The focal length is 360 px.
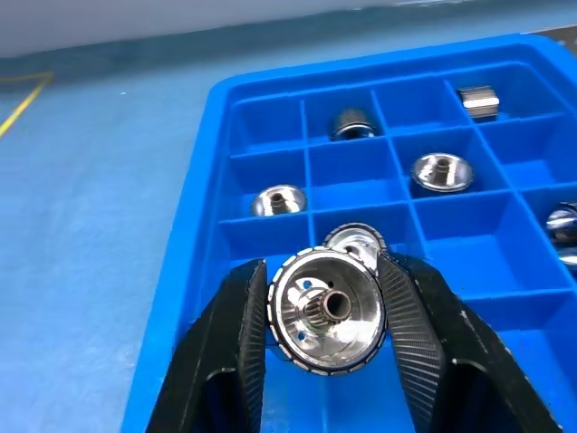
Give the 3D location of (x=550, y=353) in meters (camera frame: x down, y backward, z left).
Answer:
(0.060, -0.153, -0.114)

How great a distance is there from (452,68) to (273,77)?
12.6 centimetres

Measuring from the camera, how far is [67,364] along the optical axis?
0.624 feet

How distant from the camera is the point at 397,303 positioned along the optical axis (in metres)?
0.093

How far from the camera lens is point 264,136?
273 mm

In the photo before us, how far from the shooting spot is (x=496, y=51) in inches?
9.42

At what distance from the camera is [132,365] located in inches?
7.31

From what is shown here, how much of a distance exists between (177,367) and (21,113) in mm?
449

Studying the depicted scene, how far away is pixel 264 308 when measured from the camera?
0.104m

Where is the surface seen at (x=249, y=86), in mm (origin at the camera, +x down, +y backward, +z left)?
(-94, -258, 28)

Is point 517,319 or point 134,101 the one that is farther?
point 134,101

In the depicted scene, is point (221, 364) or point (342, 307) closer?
point (221, 364)

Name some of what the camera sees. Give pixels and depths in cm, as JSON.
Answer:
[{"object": "shiny metal roller", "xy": [326, 310], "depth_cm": 10.2}]

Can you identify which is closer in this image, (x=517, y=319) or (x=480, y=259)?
(x=517, y=319)

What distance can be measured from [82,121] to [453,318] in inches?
15.70

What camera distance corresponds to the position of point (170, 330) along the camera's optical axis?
13.3 centimetres

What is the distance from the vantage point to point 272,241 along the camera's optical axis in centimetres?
20.3

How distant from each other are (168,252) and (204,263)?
1.7 cm
